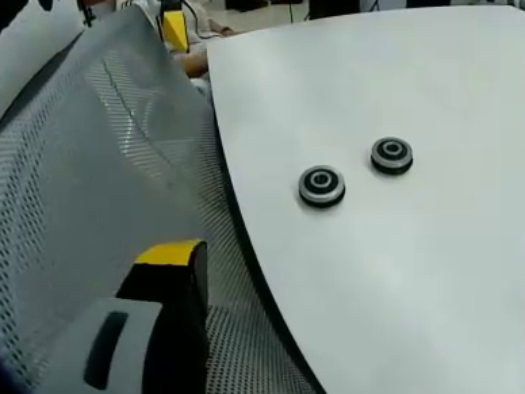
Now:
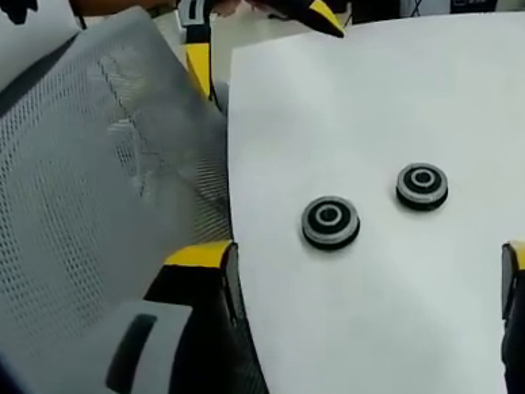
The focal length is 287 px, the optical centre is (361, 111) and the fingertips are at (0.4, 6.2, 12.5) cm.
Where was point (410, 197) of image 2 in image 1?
[382, 163]
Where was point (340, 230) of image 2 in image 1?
[330, 191]
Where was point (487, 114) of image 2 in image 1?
[444, 98]
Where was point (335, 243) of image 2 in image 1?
[326, 201]
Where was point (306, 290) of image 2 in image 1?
[308, 240]
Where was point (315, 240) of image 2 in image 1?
[310, 199]
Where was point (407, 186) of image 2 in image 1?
[380, 154]
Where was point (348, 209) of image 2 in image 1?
[336, 175]
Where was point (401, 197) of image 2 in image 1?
[375, 163]
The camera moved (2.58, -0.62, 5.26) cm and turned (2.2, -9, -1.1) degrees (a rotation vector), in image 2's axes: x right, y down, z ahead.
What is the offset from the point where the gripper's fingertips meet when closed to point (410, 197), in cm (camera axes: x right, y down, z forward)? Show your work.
Same point in image 1: (382, 163)
Lens distortion: too large to triangulate
Estimated depth: about 21.6 cm
Right of the camera: about 3.9 cm
Down from the camera: about 6.7 cm
From the fingertips = (right, down, depth) - fingertips = (3.9, 6.7, 21.6) - (0.4, 6.2, 12.5) = (3.5, 0.5, 9.1) cm
Between the fingers? no
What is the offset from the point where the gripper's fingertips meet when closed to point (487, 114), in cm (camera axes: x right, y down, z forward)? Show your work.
Same point in image 1: (444, 98)
Lens distortion: small
With the camera's turn undone = (444, 98) rotated by (-2.2, 9, 1.1) degrees = (496, 111)
Parallax in x = 496 - 487 = 9 px, too small to triangulate
Estimated depth: about 33.6 cm
Right of the camera: about 15.9 cm
Down from the camera: about 0.4 cm
From the fingertips = (right, down, depth) - fingertips = (15.9, 0.4, 33.6) - (0.4, 6.2, 12.5) = (15.5, -5.8, 21.1) cm
Between the fingers? no
